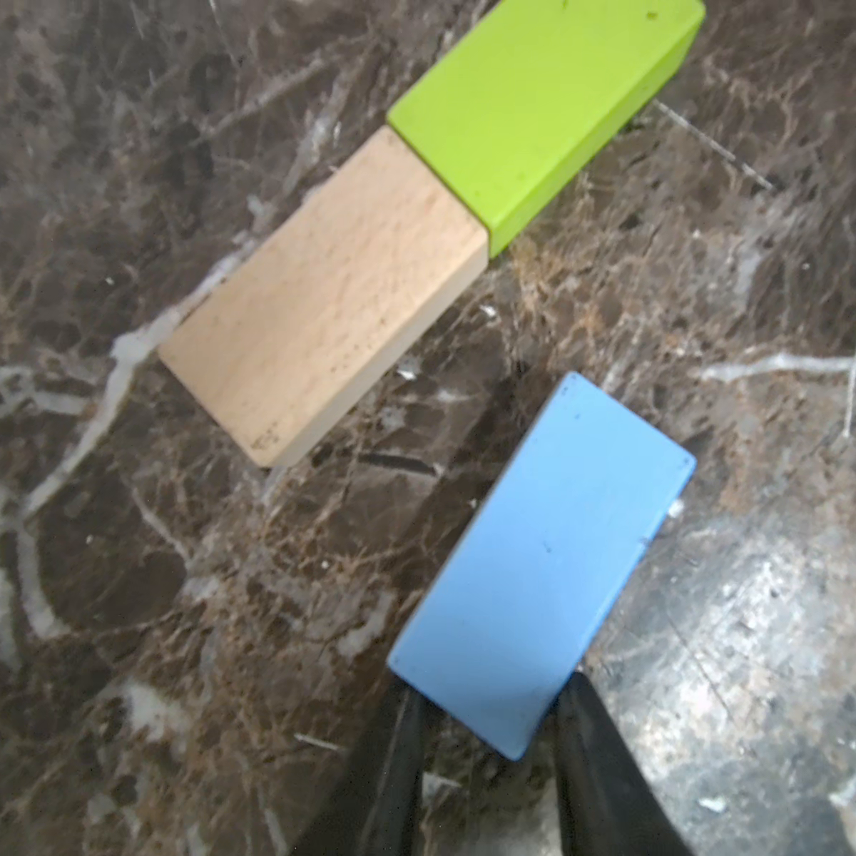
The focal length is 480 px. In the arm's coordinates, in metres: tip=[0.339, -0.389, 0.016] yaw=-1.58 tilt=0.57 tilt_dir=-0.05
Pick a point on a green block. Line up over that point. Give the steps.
Green block: at (541, 104)
Spot straight below the gripper: (486, 698)
Gap right in the picture ≈ 0.010 m
Gap up in the picture ≈ 0.107 m
Picture right, in the arm's axes = (cos(yaw), sin(yaw)) = (cos(-1.58), sin(-1.58)) = (-0.009, -1.000)
Picture up, in the arm's axes = (-sin(yaw), cos(yaw)) = (1.000, -0.009)
Move = gap right × picture right + gap up × picture up = 0.010 × (-0.009, -1.000) + 0.107 × (1.000, -0.009) = (0.107, -0.011) m
Goal = tip + move = (0.339, -0.389) + (0.107, -0.011) = (0.446, -0.400) m
Distance to move = √(0.107² + (-0.011)²) = 0.108 m
Lined up before the move (within 0.02 m)? 0.108 ≥ 0.02, so no
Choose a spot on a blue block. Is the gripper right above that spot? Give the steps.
Blue block: at (541, 564)
Spot straight below the gripper: (486, 698)
Gap right in the picture ≈ 0.009 m
Gap up in the picture ≈ 0.026 m
Picture right, in the arm's axes = (cos(yaw), sin(yaw)) = (cos(-1.58), sin(-1.58)) = (-0.009, -1.000)
Picture up, in the arm's axes = (-sin(yaw), cos(yaw)) = (1.000, -0.009)
Move = gap right × picture right + gap up × picture up = 0.009 × (-0.009, -1.000) + 0.026 × (1.000, -0.009) = (0.026, -0.009) m
Goal = tip + move = (0.339, -0.389) + (0.026, -0.009) = (0.365, -0.398) m
Distance to move = √(0.026² + (-0.009)²) = 0.028 m
Lined up (within 0.02 m)? 0.028 ≥ 0.02, so no
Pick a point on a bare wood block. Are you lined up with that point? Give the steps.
Bare wood block: at (327, 304)
Spot straight below the gripper: (486, 698)
Gap right in the picture ≈ -0.030 m
Gap up in the picture ≈ 0.071 m
Picture right, in the arm's axes = (cos(yaw), sin(yaw)) = (cos(-1.58), sin(-1.58)) = (-0.009, -1.000)
Picture up, in the arm's axes = (-sin(yaw), cos(yaw)) = (1.000, -0.009)
Move = gap right × picture right + gap up × picture up = -0.030 × (-0.009, -1.000) + 0.071 × (1.000, -0.009) = (0.071, 0.029) m
Goal = tip + move = (0.339, -0.389) + (0.071, 0.029) = (0.410, -0.360) m
Distance to move = √(0.071² + 0.029²) = 0.077 m
Lined up (within 0.02 m)? 0.077 ≥ 0.02, so no
